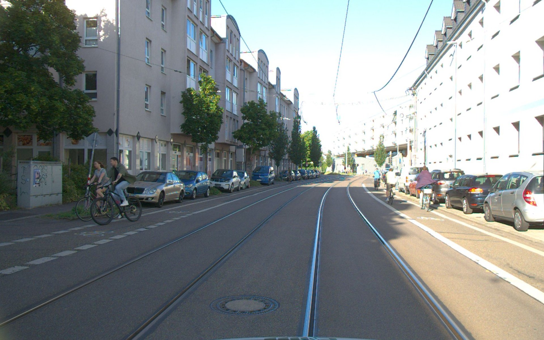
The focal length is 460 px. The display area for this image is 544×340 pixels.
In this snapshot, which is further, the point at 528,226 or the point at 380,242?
the point at 528,226

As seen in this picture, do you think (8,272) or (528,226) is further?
(528,226)

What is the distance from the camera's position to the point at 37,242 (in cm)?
949

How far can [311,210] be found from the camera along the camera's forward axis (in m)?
17.4

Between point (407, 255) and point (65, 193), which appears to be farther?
point (65, 193)

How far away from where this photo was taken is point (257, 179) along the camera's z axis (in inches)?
1824

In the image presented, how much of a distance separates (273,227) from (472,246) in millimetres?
4943

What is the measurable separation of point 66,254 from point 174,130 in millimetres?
24024

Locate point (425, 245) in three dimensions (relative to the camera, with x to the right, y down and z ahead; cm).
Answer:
(308, 155, 947)

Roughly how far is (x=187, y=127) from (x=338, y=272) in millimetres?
25171

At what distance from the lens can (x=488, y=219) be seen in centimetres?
1543

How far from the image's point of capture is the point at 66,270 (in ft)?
22.6

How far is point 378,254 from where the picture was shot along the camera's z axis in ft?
27.7

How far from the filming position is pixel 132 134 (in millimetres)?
25886

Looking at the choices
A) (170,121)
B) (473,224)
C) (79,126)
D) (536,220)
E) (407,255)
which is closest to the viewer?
(407,255)

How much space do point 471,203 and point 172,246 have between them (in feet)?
40.6

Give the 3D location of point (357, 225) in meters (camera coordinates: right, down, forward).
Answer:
(2.25, 1.54, 12.70)

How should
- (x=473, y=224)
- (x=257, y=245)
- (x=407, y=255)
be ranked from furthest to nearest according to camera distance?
1. (x=473, y=224)
2. (x=257, y=245)
3. (x=407, y=255)

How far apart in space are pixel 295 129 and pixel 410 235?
6274cm

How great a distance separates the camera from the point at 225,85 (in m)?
42.7

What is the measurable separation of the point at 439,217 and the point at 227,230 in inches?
325

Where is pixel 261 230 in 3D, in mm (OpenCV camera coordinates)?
(-395, 1548, 11777)

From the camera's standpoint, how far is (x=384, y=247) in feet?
29.8
